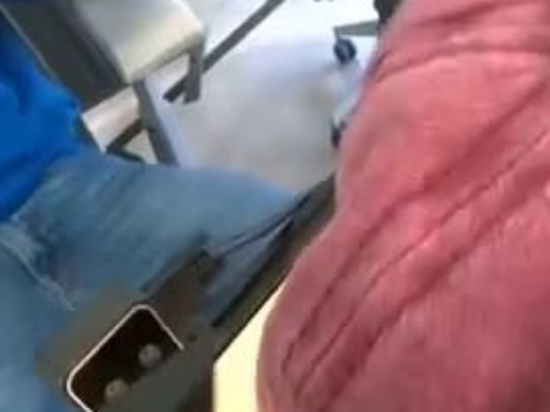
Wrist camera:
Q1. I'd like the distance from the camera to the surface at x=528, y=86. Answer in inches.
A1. Around 2.8 inches.

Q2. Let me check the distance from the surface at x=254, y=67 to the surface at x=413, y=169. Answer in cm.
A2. approx 201.3 centimetres

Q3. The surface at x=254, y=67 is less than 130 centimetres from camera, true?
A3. No.

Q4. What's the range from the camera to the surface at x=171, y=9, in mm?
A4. Depth: 700 millimetres.

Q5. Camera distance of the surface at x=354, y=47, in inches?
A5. I'd say 75.2 inches.

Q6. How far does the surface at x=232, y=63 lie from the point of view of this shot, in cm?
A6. Looks like 209.8 centimetres.

